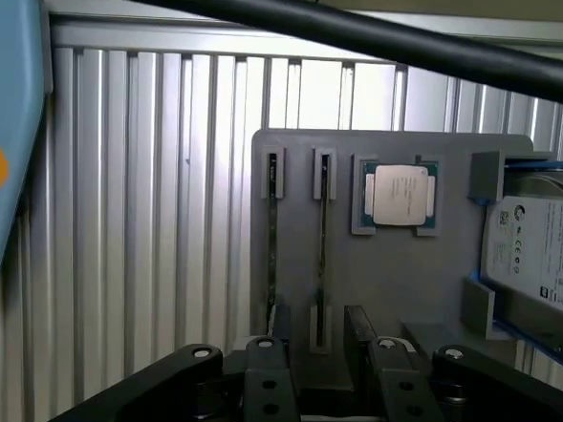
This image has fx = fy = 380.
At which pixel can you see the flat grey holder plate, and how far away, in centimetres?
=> (396, 283), 28 cm
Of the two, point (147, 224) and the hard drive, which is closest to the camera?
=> hard drive
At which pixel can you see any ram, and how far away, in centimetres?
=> (323, 240), 28 cm
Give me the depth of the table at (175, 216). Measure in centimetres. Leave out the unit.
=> 29
